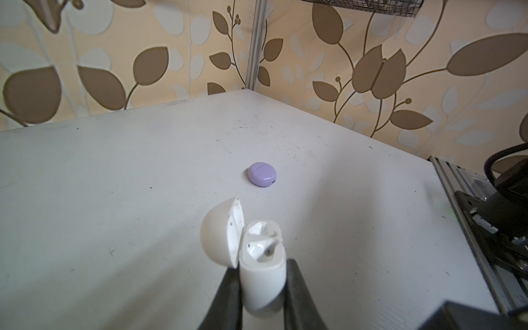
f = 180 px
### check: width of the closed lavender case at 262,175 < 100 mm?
yes

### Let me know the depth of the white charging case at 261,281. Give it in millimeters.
71

